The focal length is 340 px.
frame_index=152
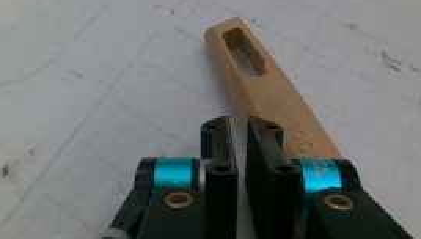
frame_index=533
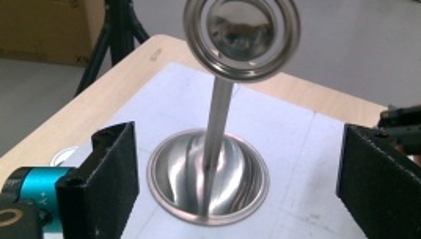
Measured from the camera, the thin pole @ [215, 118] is 35.3 cm away.
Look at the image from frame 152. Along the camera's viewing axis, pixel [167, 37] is 13.7 cm out.
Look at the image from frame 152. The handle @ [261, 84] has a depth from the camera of 10.4 cm.
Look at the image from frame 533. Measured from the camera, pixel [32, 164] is 40.9 cm away.
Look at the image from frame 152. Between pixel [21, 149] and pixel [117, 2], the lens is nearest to pixel [21, 149].
